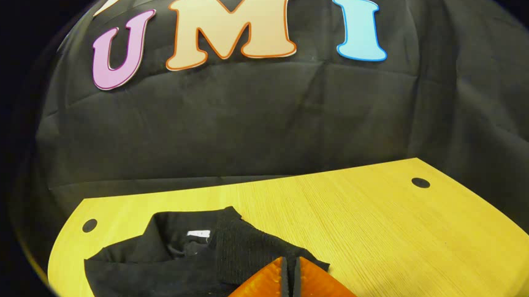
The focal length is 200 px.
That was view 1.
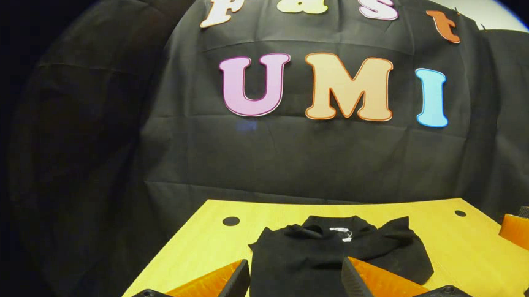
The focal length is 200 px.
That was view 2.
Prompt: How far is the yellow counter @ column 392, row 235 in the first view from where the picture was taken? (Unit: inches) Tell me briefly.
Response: About 9.1 inches.

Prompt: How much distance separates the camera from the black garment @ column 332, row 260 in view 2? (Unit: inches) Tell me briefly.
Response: About 11.5 inches.

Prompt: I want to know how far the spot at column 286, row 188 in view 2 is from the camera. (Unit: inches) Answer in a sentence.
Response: It's 30.8 inches away.

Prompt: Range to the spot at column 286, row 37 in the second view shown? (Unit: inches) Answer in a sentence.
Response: The depth is 27.0 inches.

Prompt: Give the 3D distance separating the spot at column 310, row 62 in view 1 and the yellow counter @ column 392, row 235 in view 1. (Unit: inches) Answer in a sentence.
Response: The distance is about 20.1 inches.

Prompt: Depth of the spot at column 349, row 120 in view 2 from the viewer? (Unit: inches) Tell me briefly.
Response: 26.9 inches, roughly.

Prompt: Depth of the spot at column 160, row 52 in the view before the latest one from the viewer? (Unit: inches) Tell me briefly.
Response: Roughly 17.2 inches from the viewpoint.

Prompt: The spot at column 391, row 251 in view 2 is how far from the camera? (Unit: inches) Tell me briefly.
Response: 11.3 inches.

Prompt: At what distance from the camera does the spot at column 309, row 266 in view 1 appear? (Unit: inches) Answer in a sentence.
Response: I'd say 4.1 inches.

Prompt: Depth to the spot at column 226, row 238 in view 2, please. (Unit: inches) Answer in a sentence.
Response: The spot at column 226, row 238 in view 2 sits about 17.1 inches away.

